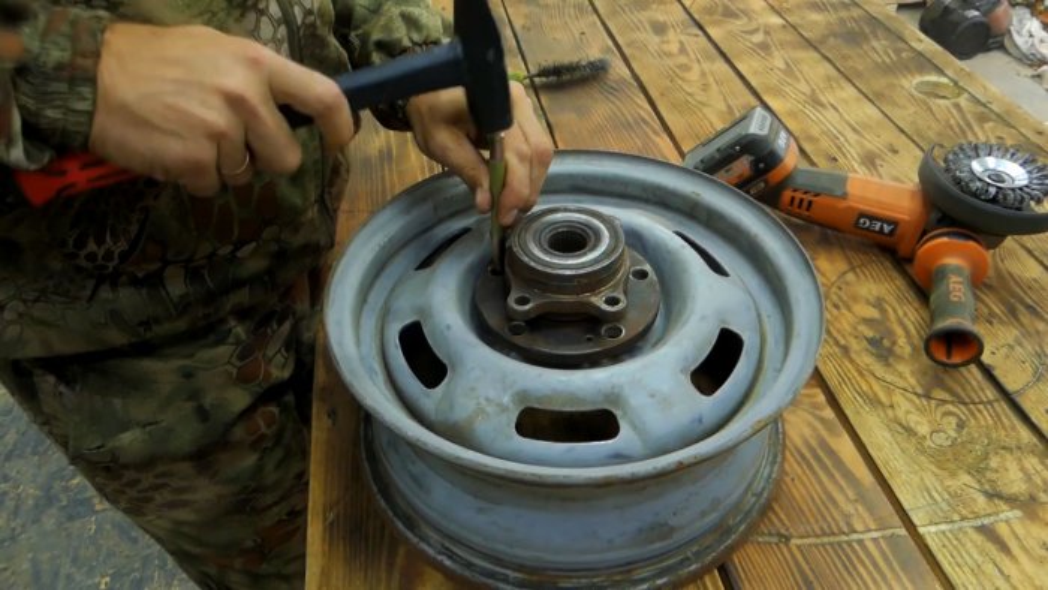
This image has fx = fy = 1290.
- Check whether the width of the orange angle grinder body is under 0.2 meters. Write 1 for yes and 0 for no.
- 1
- Along its longest axis, how long is the hammer handle (m)? Tell me briefly.
- It comes to about 0.279 meters.
- the rusty wheel hub near x=569, y=289 how wide
Use m. Tell me briefly.
- I'd estimate 0.121 meters.
- Find the distance between the rusty wheel hub near x=569, y=289 and the camera. Use m. Tell me briefly.
- About 0.850 meters from the camera.
